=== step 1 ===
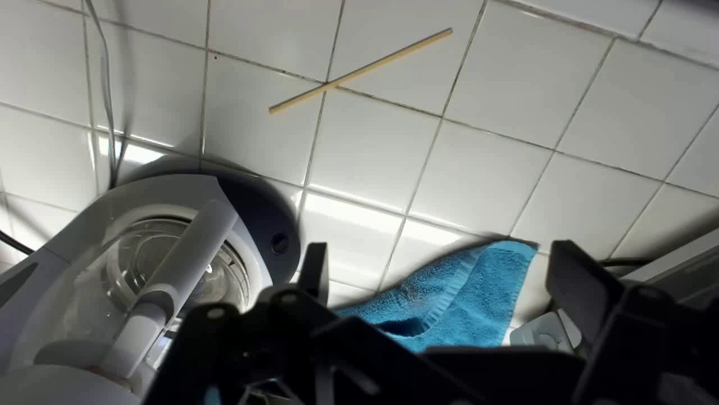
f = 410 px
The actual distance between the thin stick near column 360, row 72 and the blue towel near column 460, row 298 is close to 0.266 metres.
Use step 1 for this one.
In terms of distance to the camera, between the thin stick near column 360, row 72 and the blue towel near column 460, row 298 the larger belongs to the blue towel.
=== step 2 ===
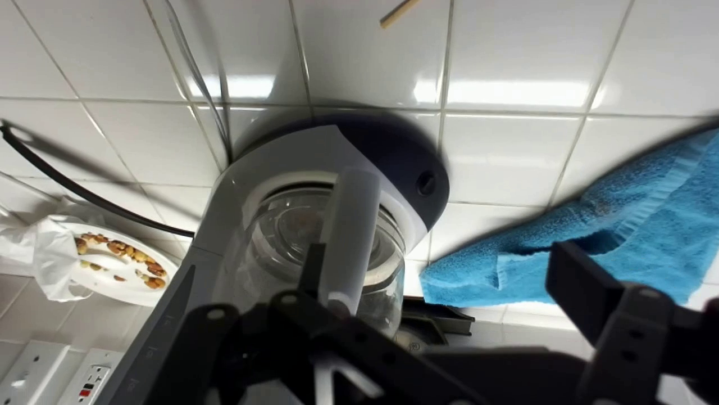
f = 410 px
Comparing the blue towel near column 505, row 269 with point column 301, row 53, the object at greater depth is the blue towel near column 505, row 269.
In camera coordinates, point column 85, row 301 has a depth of 0.683 metres.
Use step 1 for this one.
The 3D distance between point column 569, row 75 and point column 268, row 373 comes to 0.339 metres.
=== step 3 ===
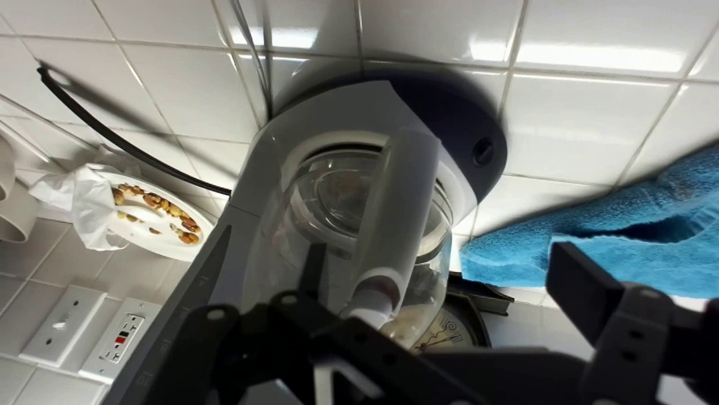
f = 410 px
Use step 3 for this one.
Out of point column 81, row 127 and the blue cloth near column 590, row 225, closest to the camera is the blue cloth near column 590, row 225.
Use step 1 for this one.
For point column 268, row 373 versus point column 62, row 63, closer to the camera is point column 268, row 373.
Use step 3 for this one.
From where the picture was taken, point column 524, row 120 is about 0.327 metres away.
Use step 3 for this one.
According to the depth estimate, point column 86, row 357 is 0.592 metres from the camera.
